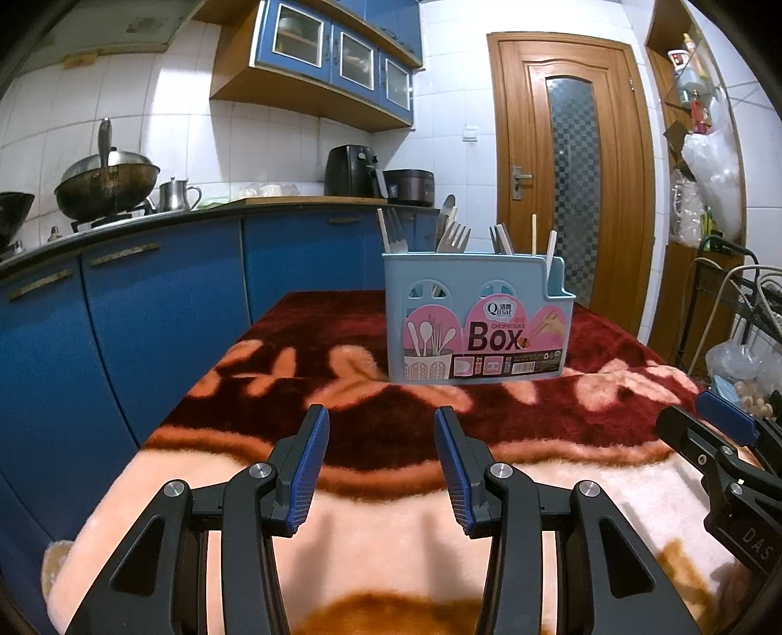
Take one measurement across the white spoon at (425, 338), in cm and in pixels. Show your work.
Real span ≈ 3.1 cm
Opposite edges: (425, 321), (425, 356)
Span in the image = 356 - 321 = 35 px
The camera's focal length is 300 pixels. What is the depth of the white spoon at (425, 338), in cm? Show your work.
Depth = focal length * real span / span in the image = 300 * 3.1 / 35 = 26.6 cm
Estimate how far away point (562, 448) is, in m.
0.173
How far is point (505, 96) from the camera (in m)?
1.135
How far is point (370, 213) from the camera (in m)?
1.001
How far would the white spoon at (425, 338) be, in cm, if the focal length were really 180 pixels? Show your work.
Depth = focal length * real span / span in the image = 180 * 3.1 / 35 = 15.9 cm
